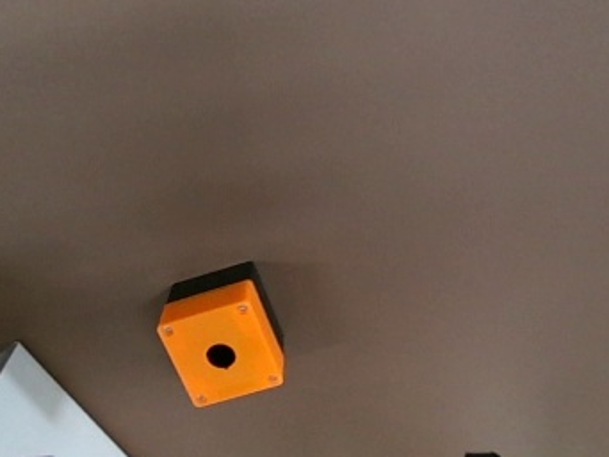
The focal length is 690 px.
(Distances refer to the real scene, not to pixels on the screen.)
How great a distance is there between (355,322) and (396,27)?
0.240m

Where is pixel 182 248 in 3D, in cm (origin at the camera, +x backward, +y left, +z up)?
(-54.5, 9.6, -1.5)

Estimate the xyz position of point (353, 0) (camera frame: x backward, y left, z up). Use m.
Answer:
(-0.465, -0.033, 0.155)

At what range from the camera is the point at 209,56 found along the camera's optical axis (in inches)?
18.94

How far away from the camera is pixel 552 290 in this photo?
1.837 ft

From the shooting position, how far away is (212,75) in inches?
19.16

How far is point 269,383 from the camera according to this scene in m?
0.524

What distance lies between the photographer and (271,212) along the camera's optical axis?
0.532m

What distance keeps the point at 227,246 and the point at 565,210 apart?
0.264 m

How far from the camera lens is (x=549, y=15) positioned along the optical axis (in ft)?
1.536

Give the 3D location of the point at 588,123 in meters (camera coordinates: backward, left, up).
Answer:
(-0.501, -0.208, 0.077)

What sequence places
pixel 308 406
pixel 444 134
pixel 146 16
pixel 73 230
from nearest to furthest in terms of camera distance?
1. pixel 146 16
2. pixel 444 134
3. pixel 73 230
4. pixel 308 406

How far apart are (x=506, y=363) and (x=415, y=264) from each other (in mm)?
128

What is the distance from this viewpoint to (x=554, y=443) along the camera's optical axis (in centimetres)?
62.7

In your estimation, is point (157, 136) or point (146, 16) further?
point (157, 136)

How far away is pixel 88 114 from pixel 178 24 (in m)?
0.096

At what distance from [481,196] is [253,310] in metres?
0.193

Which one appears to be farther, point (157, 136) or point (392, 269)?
point (392, 269)

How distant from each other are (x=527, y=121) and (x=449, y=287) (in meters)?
0.146

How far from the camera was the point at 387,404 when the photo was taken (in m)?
0.609

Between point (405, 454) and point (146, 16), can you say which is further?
point (405, 454)

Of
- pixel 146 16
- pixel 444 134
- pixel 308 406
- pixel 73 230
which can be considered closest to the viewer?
pixel 146 16

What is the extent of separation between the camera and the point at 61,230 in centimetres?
53.8
